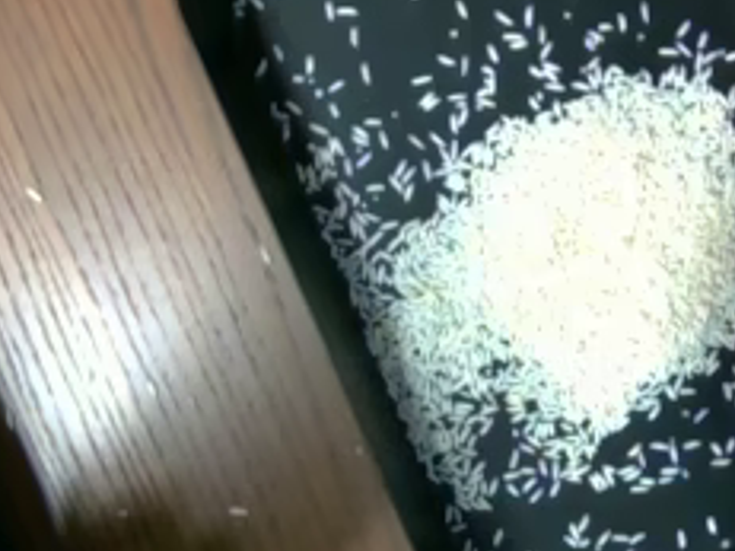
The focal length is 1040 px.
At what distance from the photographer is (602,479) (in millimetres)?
355

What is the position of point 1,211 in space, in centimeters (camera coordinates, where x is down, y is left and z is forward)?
(-2.1, 12.3, 37.0)

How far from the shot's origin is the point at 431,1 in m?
0.354

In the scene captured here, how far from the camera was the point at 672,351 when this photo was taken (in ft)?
1.152

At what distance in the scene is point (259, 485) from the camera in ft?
1.207

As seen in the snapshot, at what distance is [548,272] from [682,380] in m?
0.061

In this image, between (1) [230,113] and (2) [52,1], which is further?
(2) [52,1]

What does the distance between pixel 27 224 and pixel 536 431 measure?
0.189 meters

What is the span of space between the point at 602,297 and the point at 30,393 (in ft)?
0.660

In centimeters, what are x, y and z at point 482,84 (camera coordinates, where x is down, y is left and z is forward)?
(-6.5, -4.0, 35.3)

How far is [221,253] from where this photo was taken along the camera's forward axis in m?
0.365

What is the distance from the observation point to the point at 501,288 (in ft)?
1.164

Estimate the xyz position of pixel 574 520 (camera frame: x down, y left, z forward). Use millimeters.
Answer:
(87, -73, 357)

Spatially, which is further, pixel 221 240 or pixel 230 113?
pixel 221 240

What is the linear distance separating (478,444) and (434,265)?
6.4cm

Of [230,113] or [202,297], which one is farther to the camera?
[202,297]

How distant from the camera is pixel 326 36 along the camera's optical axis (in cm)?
35.7

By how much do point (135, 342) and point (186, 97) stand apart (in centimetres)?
8.6

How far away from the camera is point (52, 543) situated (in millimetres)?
374

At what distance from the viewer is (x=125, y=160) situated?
366mm

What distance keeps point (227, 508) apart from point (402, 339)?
0.086m
